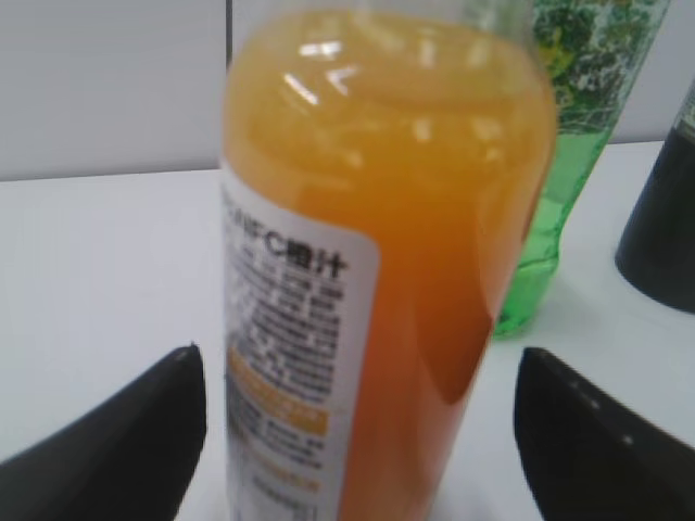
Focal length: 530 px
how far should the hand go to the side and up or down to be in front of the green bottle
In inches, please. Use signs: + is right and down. [2.6, -2.9]
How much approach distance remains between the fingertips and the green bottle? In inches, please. 2.5
